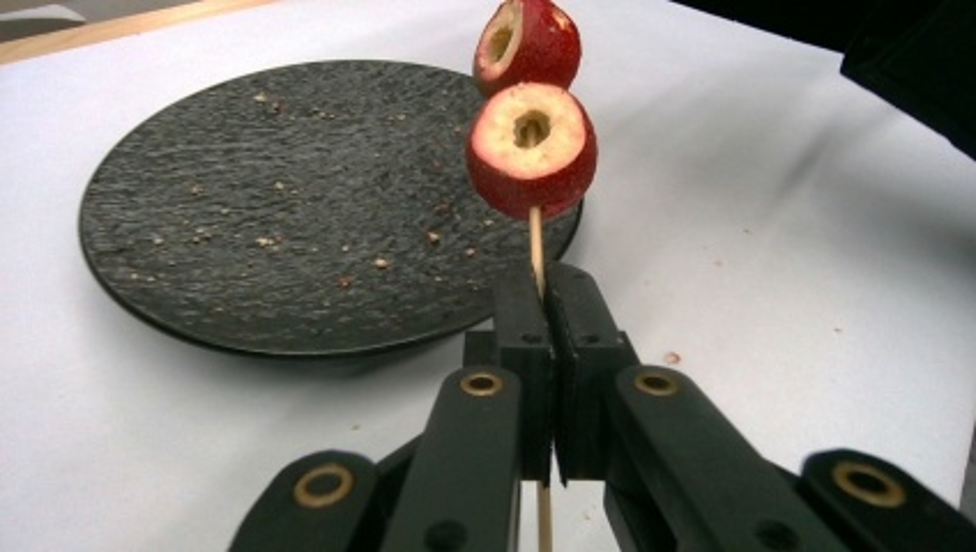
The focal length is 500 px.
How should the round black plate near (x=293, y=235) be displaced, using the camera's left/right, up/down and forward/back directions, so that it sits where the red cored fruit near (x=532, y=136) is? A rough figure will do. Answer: 4 inches right / 0 inches up / 4 inches back
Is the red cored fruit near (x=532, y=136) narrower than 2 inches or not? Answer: yes
